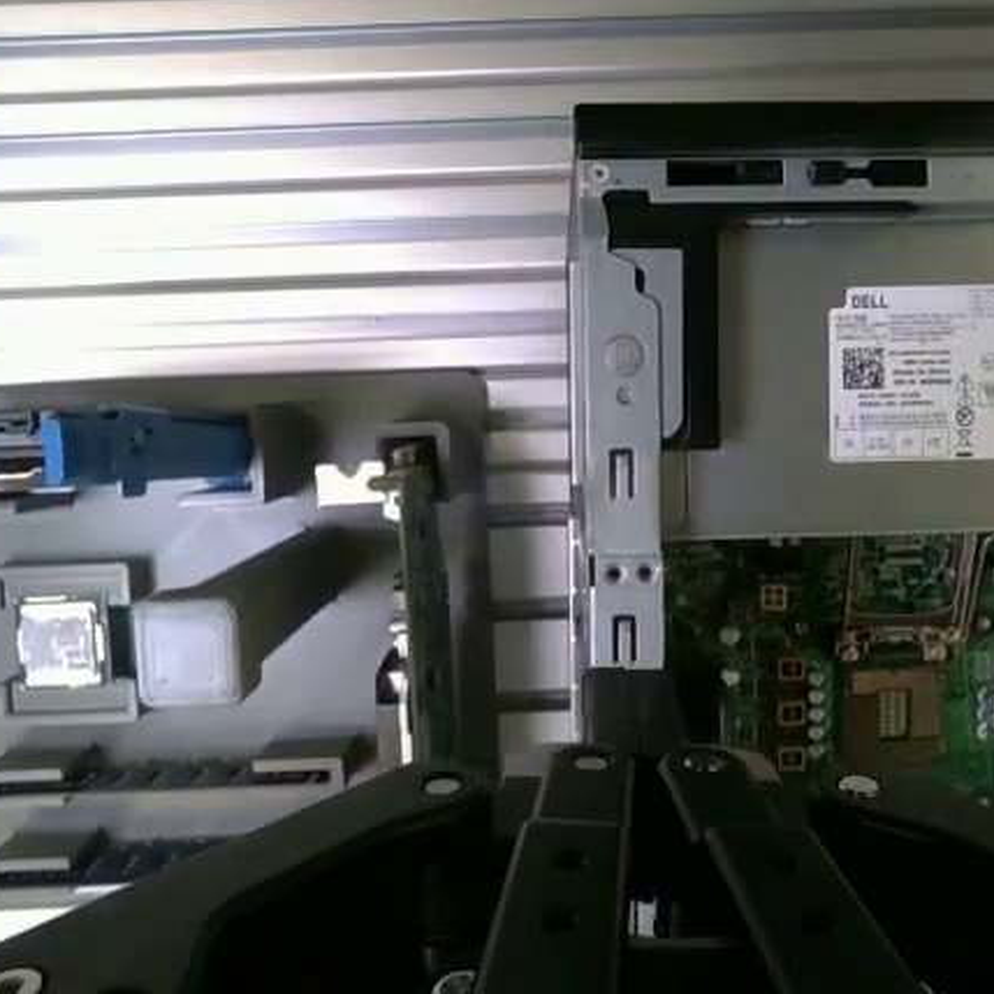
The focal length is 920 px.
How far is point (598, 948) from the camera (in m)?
0.075
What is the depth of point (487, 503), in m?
0.379
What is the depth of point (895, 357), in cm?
22.4
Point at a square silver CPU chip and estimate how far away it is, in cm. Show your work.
Pixel: (59, 629)
Endpoints: (17, 642), (105, 642)
Size in pixels = 105 − 17 = 88 px
Real size ≈ 3.4 cm
Distance from the camera = focal length × real size / size in pixels = 920 × 3.4 / 88 = 35.5 cm
